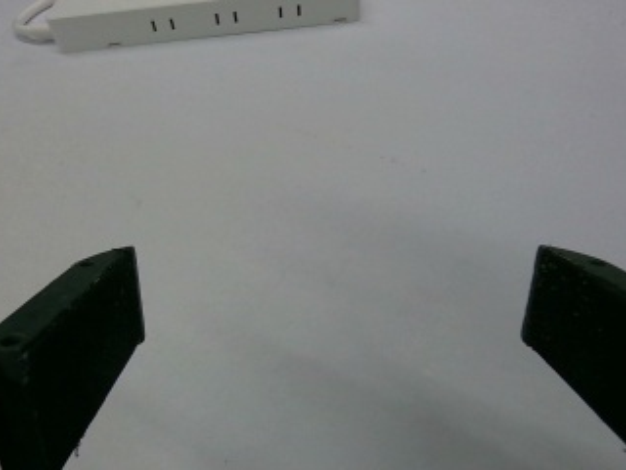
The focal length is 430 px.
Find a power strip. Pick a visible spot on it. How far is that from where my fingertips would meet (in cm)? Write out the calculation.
Where the fingertips would meet: at (325, 267), depth ≈ 11.2 cm
Power strip: at (90, 24), depth ≈ 28.4 cm
Forward = object depth − fingertip depth = 28.4 − 11.2 = 17.2 cm
Right of the fingertips ≈ -14.4 cm
Down from the fingertips ≈ -15.1 cm
Total distance = √(forward² + right² + down²) = √(17.2² + (-14.4)² + (-15.1)²) = 27.0 cm
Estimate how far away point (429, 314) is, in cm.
14.4
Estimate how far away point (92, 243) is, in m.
0.176
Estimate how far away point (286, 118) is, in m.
0.225
